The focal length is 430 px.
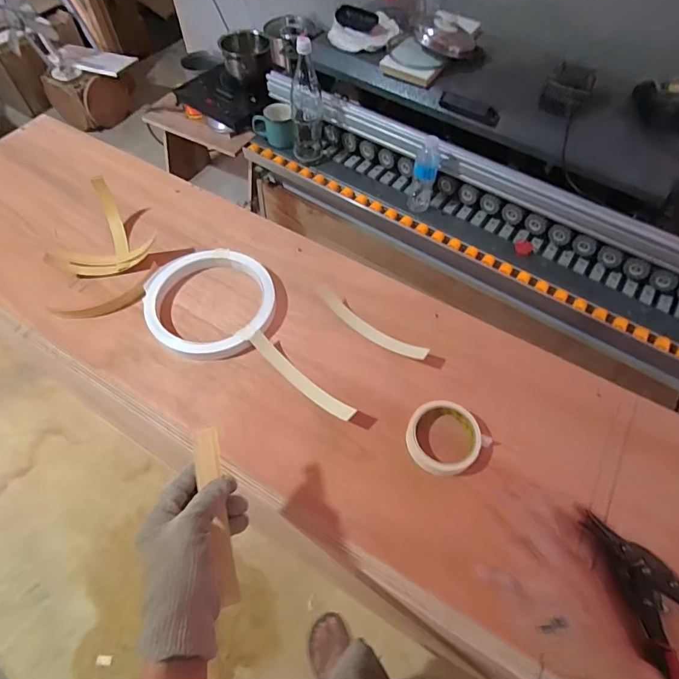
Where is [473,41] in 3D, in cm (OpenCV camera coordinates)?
(33.4, -74.2, 107.9)

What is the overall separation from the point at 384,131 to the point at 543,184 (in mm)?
412

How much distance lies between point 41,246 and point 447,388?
2.376ft

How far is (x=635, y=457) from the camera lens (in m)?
0.57

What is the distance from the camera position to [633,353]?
1010 mm

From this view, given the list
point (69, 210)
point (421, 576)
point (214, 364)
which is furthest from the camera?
point (69, 210)

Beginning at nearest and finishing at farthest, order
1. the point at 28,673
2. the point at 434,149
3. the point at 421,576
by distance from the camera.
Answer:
the point at 421,576, the point at 434,149, the point at 28,673

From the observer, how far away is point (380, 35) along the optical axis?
1095 millimetres

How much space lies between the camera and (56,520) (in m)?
1.40

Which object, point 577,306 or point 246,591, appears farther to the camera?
point 246,591

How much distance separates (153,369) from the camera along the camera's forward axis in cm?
64.5

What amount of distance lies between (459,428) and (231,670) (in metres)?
1.10

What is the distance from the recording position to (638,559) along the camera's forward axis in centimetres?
49.8

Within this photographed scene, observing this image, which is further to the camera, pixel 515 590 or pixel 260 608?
pixel 260 608

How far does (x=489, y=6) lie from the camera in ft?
4.52

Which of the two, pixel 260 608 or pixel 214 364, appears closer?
pixel 214 364

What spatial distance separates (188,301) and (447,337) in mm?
417

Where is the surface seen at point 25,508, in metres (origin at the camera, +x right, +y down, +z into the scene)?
(-0.993, 0.535, 1.395)

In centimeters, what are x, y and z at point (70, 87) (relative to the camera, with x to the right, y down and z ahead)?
(-139.9, -130.9, 229.8)

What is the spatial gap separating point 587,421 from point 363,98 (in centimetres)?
101.8

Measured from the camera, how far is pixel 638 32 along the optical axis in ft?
3.63

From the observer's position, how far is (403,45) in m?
1.03

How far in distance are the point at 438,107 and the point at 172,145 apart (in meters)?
1.59
